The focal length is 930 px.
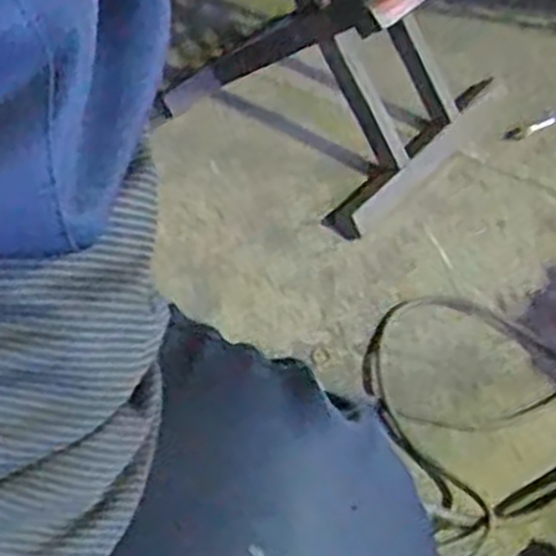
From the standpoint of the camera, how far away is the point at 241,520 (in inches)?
9.41

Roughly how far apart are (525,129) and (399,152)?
167 mm

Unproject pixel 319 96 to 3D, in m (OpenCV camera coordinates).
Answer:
(0.046, -0.201, 1.020)

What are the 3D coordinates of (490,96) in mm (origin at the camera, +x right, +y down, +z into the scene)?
(255, -218, 1118)

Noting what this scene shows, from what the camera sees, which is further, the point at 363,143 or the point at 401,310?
the point at 363,143

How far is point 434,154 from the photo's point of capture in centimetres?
103.9

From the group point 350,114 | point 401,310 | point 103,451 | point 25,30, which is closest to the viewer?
point 25,30

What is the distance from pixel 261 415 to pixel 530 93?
0.931 metres

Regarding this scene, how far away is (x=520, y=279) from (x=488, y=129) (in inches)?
9.72

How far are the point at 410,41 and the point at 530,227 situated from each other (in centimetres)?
23.2

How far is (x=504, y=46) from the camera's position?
113.2 centimetres

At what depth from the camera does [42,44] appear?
173 millimetres

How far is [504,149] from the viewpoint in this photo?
3.417 feet

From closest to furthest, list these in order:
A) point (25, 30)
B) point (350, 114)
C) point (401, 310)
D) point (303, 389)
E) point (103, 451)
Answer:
point (25, 30)
point (103, 451)
point (303, 389)
point (401, 310)
point (350, 114)

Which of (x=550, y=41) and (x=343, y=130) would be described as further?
(x=550, y=41)

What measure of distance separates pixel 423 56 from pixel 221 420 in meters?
0.809

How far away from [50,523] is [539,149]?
2.930ft

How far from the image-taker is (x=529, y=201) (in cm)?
97.2

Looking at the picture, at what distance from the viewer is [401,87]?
39.77 inches

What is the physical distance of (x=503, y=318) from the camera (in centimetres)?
87.7

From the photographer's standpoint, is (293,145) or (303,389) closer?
(303,389)

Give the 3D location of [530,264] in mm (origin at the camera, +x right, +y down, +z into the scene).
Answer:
(241, -13, 908)

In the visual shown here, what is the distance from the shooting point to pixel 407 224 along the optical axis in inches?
38.01
